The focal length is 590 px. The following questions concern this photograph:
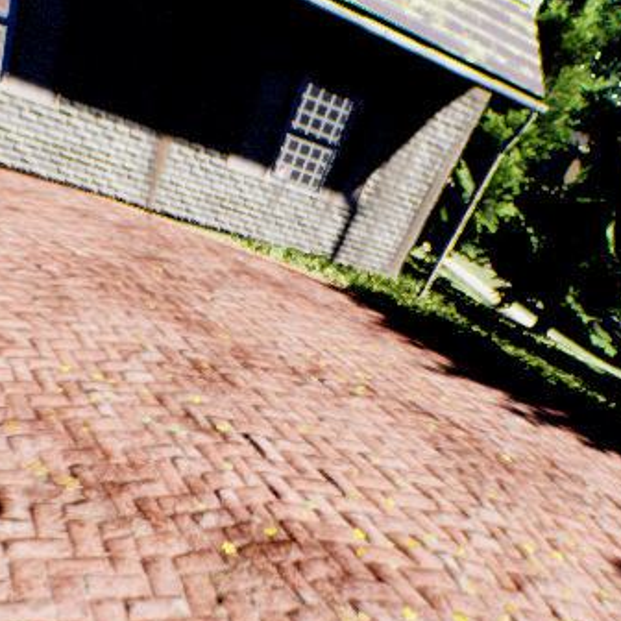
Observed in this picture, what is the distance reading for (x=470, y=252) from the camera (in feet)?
66.1

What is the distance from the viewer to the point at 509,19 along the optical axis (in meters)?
10.00

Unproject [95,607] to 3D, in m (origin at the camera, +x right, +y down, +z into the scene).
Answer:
(-1.03, 1.42, 2.54)

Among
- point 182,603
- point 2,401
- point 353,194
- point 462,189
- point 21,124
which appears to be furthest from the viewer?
point 462,189

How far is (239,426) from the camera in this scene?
4.59 m

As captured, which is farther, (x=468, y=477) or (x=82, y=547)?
(x=468, y=477)

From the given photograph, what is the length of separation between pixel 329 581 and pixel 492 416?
3.99 m

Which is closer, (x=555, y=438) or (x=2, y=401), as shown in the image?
(x=2, y=401)

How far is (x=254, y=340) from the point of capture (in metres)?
6.35

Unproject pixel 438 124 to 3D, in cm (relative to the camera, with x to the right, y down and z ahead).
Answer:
(200, -290, 1070)

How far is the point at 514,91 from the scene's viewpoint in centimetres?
954

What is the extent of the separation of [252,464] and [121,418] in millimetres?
1015

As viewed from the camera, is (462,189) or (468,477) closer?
(468,477)

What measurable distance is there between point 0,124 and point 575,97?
54.7 feet

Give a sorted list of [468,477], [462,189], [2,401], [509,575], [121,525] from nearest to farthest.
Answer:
[121,525] < [2,401] < [509,575] < [468,477] < [462,189]

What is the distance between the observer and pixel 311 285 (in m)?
9.10

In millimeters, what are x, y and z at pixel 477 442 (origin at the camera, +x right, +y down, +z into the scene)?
(1636, 1352, 6006)

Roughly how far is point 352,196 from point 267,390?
6.03 m

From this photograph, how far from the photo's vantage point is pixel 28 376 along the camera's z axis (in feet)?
13.7

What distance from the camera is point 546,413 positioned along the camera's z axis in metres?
7.72

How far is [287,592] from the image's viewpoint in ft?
10.2

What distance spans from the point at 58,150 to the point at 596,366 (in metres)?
12.2

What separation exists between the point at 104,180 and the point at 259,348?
4648 mm
